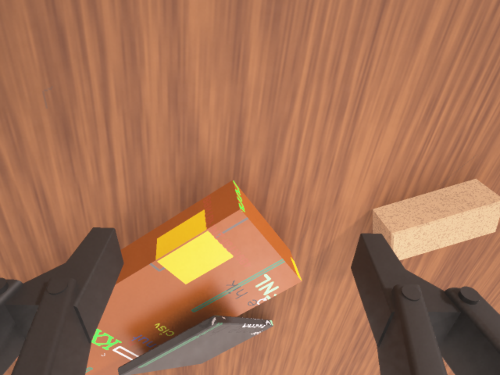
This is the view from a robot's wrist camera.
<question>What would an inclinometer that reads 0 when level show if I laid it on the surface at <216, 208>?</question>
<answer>90 deg</answer>
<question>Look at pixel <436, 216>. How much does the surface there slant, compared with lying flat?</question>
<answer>88 deg</answer>
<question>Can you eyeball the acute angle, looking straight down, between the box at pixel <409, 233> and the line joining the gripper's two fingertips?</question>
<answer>15 deg</answer>
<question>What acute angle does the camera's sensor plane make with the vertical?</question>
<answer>54 deg</answer>
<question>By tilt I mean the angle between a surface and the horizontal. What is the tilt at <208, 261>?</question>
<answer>0 deg</answer>
